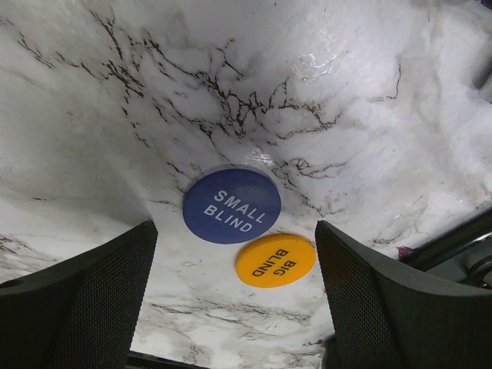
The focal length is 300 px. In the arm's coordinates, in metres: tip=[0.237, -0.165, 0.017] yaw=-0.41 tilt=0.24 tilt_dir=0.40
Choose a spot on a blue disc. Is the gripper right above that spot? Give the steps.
Blue disc: at (233, 205)
Where the gripper would land: (233, 220)
Offset right in the image ≈ 0.000 m
Offset up in the image ≈ 0.010 m
Image right, in the arm's axes = (cos(yaw), sin(yaw)) = (cos(-0.41), sin(-0.41)) = (0.917, -0.399)
Image up, in the arm's axes = (-sin(yaw), cos(yaw)) = (0.399, 0.917)
Move = offset right × image right + offset up × image up = 0.000 × (0.917, -0.399) + 0.010 × (0.399, 0.917) = (0.004, 0.009) m
New position = tip + move = (0.237, -0.165) + (0.004, 0.009) = (0.241, -0.156) m
Distance to move = √(0.004² + 0.009²) = 0.010 m
Lined up (within 0.02 m)? 0.010 < 0.02, so yes
